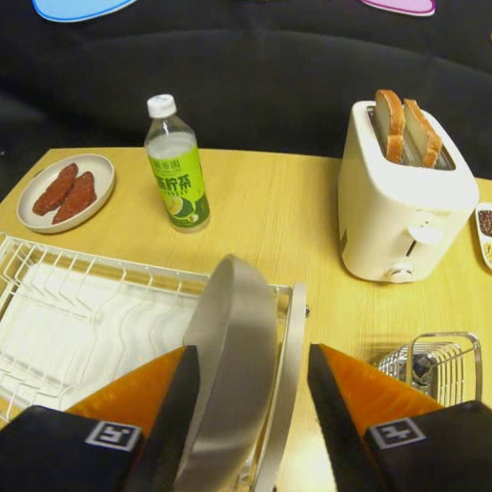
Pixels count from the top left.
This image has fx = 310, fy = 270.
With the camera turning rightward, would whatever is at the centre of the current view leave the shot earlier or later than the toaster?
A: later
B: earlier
B: earlier
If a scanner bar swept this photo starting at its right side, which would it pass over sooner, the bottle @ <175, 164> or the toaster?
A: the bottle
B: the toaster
B: the toaster
